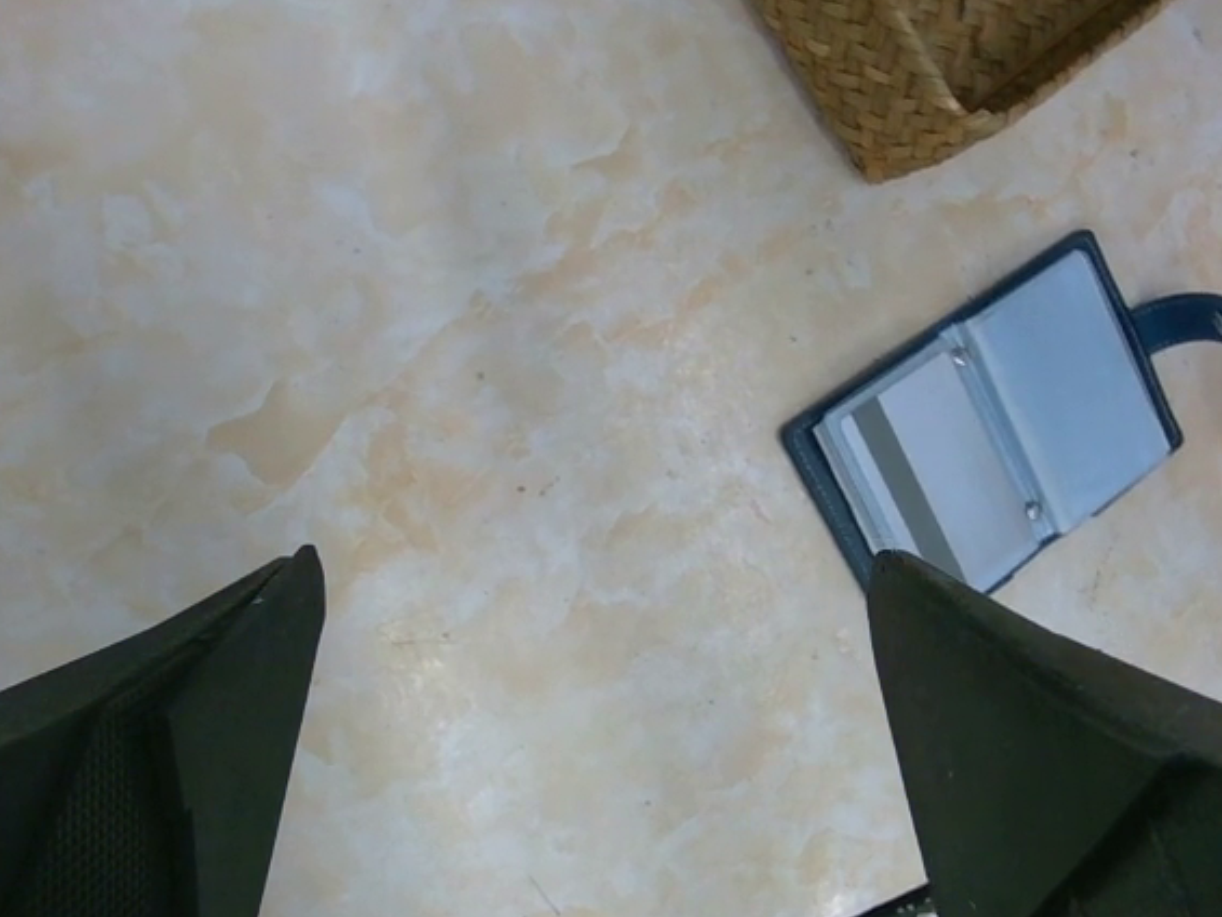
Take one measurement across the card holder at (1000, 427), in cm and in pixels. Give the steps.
True span ≈ 17.8 cm
Edge pixels: (838, 541), (1204, 294)
Span in pixels = sqrt((1204 - 838)^2 + (541 - 294)^2) = 442 px
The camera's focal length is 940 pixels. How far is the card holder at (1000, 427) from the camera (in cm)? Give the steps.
Distance = focal length * true span / span in pixels = 940 * 17.8 / 442 = 37.9 cm
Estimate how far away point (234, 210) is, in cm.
29.5
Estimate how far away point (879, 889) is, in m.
0.370
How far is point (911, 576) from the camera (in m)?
0.130
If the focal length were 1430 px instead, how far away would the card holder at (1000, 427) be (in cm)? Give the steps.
Distance = focal length * true span / span in pixels = 1430 * 17.8 / 442 = 57.6 cm
